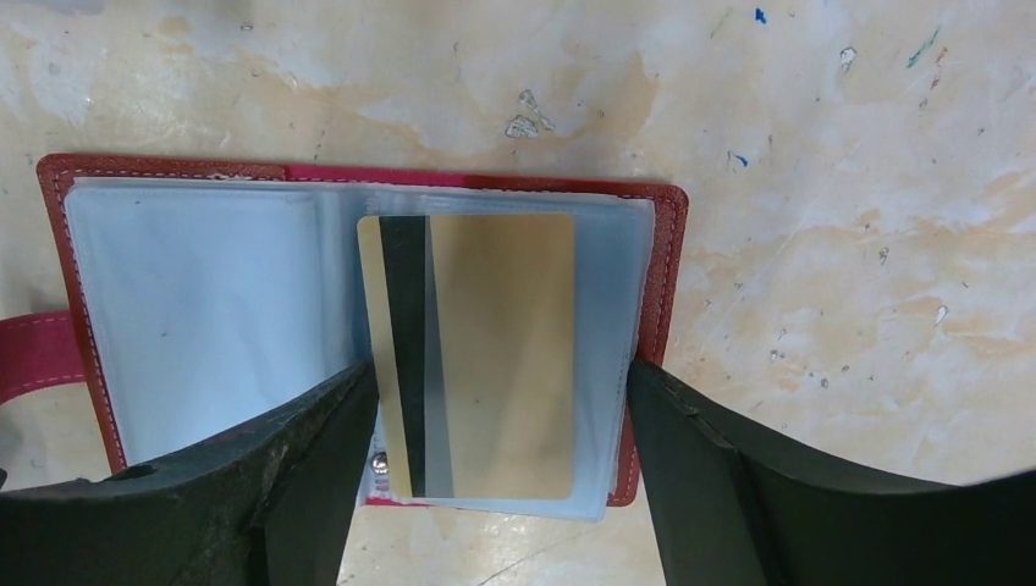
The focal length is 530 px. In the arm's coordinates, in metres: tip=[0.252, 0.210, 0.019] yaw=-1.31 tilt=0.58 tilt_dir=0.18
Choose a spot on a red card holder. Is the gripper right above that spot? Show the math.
Red card holder: pixel (59, 167)
Spot straight below the gripper: (504, 369)
Offset right in the image: about -0.109 m
Offset up in the image: about 0.055 m
Image right, in the arm's axes = (cos(yaw), sin(yaw)) = (cos(-1.31), sin(-1.31)) = (0.258, -0.966)
Image up, in the arm's axes = (-sin(yaw), cos(yaw)) = (0.966, 0.258)
Move = offset right * image right + offset up * image up = -0.109 * (0.258, -0.966) + 0.055 * (0.966, 0.258) = (0.025, 0.119) m
Goal = tip + move = (0.252, 0.210) + (0.025, 0.119) = (0.277, 0.329) m
Length of the move = sqrt(0.025^2 + 0.119^2) = 0.122 m
Lined up (within 0.02 m)? 0.122 >= 0.02, so no
